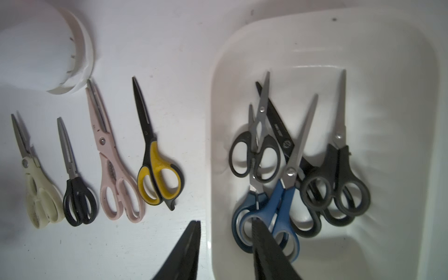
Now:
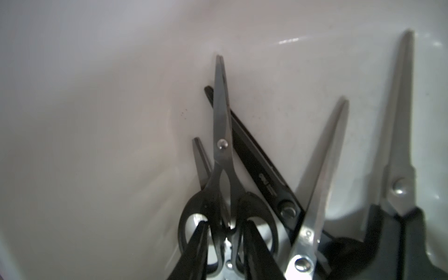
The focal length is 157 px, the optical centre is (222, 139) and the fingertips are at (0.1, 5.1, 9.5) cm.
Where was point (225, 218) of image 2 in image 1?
[257, 144]
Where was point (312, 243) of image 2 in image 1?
[297, 160]
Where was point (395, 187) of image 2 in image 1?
[337, 135]
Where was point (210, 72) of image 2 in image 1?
[261, 77]
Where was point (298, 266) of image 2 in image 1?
[290, 171]
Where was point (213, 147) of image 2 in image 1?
[257, 110]
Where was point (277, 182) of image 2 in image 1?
[283, 129]
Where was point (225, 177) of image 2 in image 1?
[260, 125]
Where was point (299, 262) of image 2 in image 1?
[289, 170]
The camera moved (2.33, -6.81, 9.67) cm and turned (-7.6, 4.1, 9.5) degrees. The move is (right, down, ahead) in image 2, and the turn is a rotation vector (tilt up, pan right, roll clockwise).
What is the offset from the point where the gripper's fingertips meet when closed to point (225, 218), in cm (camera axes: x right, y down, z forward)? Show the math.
In image 1: (257, 144)
Lens distortion: small
With the camera's turn undone = (257, 144) rotated by (7.6, -4.1, -9.5) degrees = (244, 118)
Disparity in y = 118 - 218 = -100 px
Pixels from centre = 118 - 139 = -21 px
Depth = (focal length * move down - pixels from centre * move ahead) / disparity = (157 * (-6.81) - (-21) * 9.67) / (-100) = (-1069.17 - (-203.07)) / (-100) = -866.1 / (-100) = 8.7 cm
Right of the camera ~ 0.2 cm
Down from the camera ~ 4.1 cm
From the fingertips = (right, down, depth) - fingertips = (0.2, 4.1, 8.7) - (0.1, 5.1, 9.5) = (0.1, -1.0, -0.8) cm
Is that point where the fingertips would close? maybe
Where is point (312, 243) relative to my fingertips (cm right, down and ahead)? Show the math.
In image 1: (297, 160)
Lens distortion: small
With the camera's turn undone = (297, 160) rotated by (7.6, -4.1, -9.5) degrees = (284, 128)
Disparity in y = 128 - 243 = -115 px
Pixels from centre = 128 - 139 = -11 px
Depth = (focal length * move down - pixels from centre * move ahead) / disparity = (157 * (-6.81) - (-11) * 9.67) / (-115) = (-1069.17 - (-106.37)) / (-115) = -962.8 / (-115) = 8.4 cm
Right of the camera ~ 4.8 cm
Down from the camera ~ 5.2 cm
From the fingertips = (right, down, depth) - fingertips = (4.8, 5.2, 8.4) - (0.1, 5.1, 9.5) = (4.7, 0.1, -1.1) cm
Is that point where the fingertips would close? maybe
